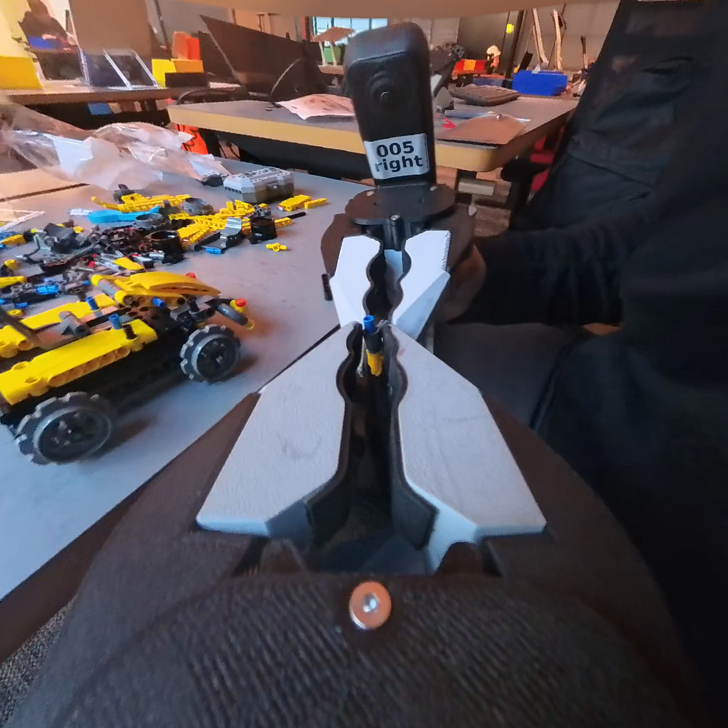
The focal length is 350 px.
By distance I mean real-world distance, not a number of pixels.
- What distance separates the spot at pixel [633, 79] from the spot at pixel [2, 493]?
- Estimated: 47.5 in.
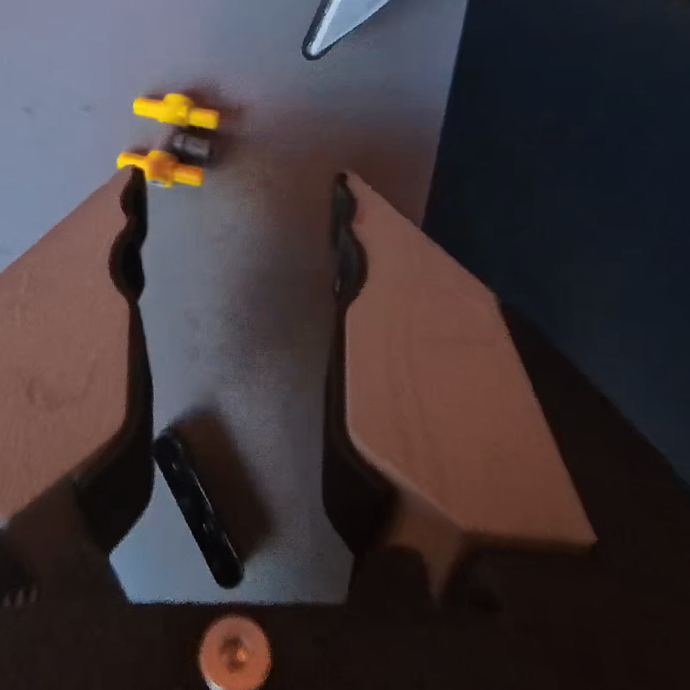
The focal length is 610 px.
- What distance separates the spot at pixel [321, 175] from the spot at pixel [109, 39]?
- Estimated: 2.7 in.
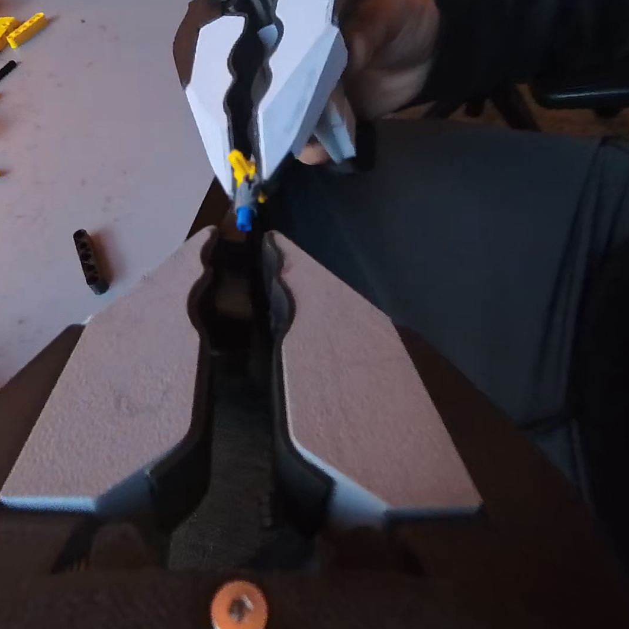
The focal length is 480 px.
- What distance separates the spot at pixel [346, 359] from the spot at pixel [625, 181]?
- Estimated: 13.0 in.
